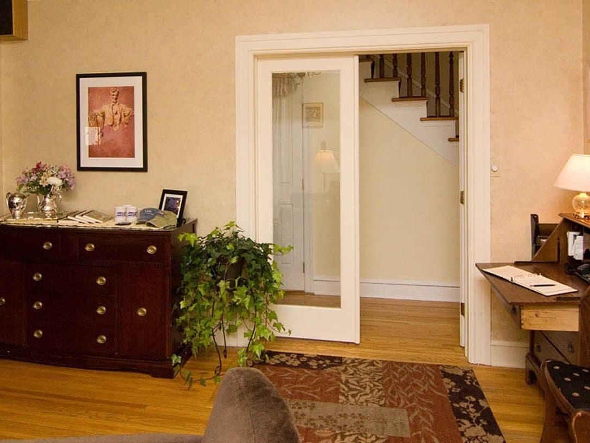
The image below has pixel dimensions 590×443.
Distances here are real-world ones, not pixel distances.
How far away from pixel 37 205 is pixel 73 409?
1.86 meters

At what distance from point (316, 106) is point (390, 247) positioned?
1.98 m

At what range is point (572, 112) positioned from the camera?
361 cm

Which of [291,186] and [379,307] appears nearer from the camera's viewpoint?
[291,186]

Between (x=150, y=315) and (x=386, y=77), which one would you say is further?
(x=386, y=77)

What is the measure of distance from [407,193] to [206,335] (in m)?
2.76

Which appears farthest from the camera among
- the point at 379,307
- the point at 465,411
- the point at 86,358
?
the point at 379,307

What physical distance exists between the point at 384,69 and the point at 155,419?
4.05m

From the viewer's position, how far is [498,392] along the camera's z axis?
3.34 m

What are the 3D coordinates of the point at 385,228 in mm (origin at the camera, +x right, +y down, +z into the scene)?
(894, 67, 5564)

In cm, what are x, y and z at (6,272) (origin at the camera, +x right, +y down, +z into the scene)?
(-196, 34, 373)

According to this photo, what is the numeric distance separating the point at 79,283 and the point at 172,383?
0.90m

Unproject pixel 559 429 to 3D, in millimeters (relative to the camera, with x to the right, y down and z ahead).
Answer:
(1332, 1046, 2882)

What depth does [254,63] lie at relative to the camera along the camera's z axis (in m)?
4.00

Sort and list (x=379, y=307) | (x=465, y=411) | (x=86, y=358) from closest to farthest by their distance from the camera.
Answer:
(x=465, y=411) → (x=86, y=358) → (x=379, y=307)

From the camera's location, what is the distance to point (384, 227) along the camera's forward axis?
5564 mm

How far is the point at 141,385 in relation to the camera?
340 centimetres

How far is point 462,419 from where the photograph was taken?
2.98m

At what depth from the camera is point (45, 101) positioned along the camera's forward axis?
4.22 m

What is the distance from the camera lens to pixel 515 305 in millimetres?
2617

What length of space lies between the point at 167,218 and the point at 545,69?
8.55 feet

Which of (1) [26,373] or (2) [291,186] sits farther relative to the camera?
(2) [291,186]

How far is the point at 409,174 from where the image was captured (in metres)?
5.47
